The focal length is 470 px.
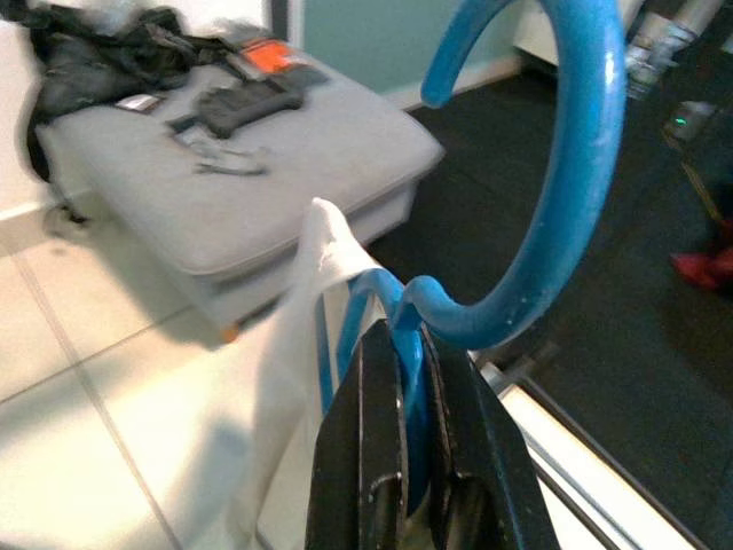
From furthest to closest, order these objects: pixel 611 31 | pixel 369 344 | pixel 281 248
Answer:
pixel 281 248, pixel 369 344, pixel 611 31

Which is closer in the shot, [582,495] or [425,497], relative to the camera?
[425,497]

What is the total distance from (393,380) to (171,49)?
0.955 meters

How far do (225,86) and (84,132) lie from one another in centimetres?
26.2

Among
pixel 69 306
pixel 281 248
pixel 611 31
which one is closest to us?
pixel 611 31

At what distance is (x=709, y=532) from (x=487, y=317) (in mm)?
972

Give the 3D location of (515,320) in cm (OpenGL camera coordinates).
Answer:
(2.0, -0.7, -6.2)

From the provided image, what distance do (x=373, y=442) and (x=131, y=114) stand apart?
3.059ft

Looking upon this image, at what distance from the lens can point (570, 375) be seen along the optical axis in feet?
3.032

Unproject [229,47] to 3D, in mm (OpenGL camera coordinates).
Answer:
(-283, 459, -953)

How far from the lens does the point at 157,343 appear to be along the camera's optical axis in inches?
35.60

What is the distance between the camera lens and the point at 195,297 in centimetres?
73.4

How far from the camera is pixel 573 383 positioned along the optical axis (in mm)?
913

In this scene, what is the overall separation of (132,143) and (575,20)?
87.8 cm

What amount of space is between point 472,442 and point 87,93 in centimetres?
92.8

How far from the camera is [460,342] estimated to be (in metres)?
0.066

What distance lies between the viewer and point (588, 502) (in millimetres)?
777

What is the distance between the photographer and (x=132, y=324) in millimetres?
921

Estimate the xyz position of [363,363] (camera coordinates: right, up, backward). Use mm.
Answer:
(-1, -16, -80)

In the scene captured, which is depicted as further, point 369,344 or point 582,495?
point 582,495

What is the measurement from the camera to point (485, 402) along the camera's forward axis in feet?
0.244

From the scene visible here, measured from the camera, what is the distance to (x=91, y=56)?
0.784 metres

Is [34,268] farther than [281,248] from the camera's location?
Yes
